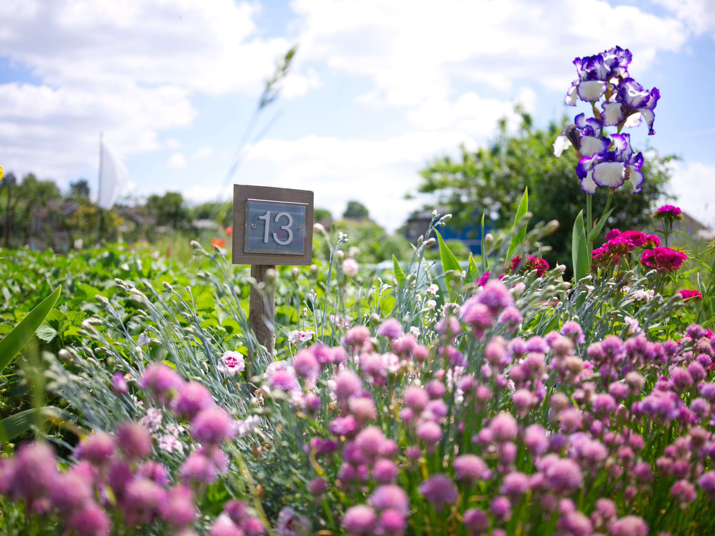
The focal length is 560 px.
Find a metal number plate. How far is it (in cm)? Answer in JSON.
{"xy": [274, 227], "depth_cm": 101.0}
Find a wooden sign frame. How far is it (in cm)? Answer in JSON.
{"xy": [241, 222], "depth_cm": 98.9}
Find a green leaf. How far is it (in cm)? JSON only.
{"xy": [517, 218], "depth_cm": 112.6}
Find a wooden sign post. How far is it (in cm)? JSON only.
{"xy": [270, 243], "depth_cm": 100.6}
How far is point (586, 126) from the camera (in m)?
1.11
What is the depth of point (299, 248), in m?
1.03
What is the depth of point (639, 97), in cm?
106.2
